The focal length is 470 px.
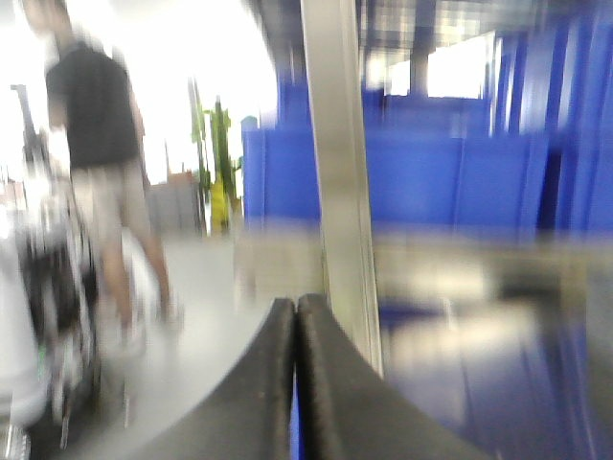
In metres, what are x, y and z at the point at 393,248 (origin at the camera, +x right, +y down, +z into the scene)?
(0.139, 0.052, 0.667)

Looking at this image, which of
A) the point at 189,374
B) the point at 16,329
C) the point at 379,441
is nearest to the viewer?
the point at 379,441

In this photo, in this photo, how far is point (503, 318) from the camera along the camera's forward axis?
2.071 feet

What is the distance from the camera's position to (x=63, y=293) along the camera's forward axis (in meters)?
1.820

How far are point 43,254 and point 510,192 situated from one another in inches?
60.12

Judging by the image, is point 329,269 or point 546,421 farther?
point 329,269

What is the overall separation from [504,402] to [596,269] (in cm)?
32.7

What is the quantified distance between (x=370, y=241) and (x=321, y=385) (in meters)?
0.571

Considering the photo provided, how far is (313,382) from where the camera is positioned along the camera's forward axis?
8.7 cm

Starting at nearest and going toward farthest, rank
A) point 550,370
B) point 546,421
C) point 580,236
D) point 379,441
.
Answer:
point 379,441
point 546,421
point 550,370
point 580,236

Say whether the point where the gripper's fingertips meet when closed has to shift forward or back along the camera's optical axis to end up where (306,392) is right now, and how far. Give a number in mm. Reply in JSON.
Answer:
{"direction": "back", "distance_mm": 22}

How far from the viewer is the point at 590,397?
0.446 meters

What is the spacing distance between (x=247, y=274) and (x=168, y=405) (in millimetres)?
1485

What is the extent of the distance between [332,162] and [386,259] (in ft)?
0.533

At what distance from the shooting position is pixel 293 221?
2.406 ft

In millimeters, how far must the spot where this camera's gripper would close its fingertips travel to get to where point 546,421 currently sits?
401

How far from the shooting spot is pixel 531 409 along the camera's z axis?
0.438m

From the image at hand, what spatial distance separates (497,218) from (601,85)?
23.8 cm

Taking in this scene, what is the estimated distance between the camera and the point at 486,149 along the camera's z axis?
2.251 feet

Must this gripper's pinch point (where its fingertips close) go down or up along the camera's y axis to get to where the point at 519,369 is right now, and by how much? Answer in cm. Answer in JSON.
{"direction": "down", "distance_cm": 13.7}

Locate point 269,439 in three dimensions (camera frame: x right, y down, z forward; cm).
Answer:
(-0.3, 3.0, 6.2)

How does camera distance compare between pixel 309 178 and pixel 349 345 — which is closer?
pixel 349 345

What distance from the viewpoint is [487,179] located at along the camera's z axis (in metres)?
0.704

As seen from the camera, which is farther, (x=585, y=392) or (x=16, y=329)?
(x=16, y=329)

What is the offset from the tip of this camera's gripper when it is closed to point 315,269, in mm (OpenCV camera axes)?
(30, 52, 552)

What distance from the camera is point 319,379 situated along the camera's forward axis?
0.082 m

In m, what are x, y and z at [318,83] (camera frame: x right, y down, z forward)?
(0.031, -0.163, 0.605)
